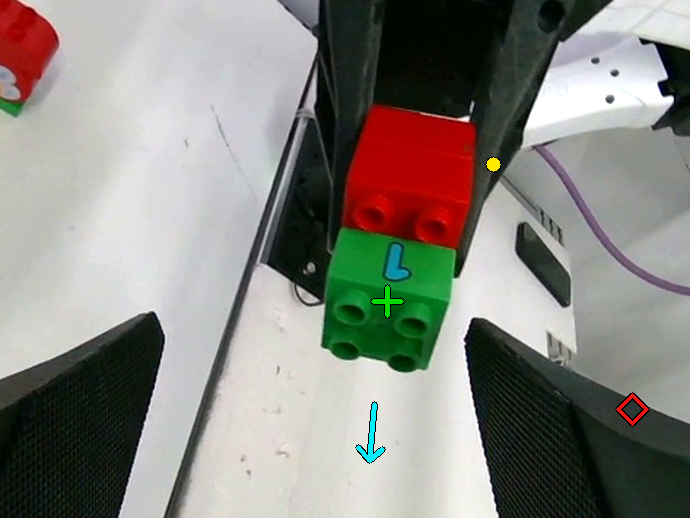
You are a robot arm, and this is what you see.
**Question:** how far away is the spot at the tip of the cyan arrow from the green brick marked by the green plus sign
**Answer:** 0.428m.

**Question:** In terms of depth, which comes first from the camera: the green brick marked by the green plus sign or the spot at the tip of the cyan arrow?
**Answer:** The green brick marked by the green plus sign.

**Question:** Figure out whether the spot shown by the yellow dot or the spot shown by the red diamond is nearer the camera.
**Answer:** The spot shown by the red diamond.

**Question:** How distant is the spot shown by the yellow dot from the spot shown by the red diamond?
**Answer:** 0.093m.

